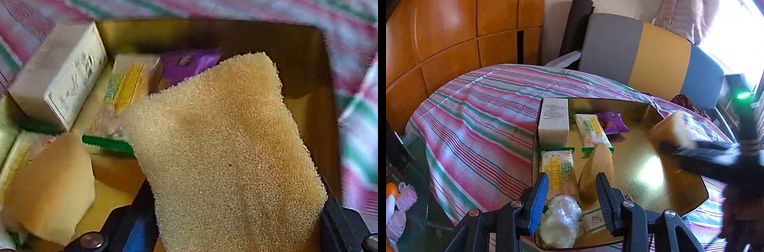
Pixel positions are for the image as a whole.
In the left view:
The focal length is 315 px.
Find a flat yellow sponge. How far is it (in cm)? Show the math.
Location: (231, 173)
Opposite edges: (154, 208), (310, 157)
Apparent size = sqrt((310 - 154)**2 + (208 - 157)**2) = 164 px
Real size ~ 5.3 cm
Distance = focal length * real size / apparent size = 315 * 5.3 / 164 = 10.2 cm
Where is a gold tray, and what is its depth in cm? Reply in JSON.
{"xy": [316, 66], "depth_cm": 27.2}
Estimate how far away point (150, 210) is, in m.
0.095
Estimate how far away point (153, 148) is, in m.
0.097
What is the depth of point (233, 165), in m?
0.097
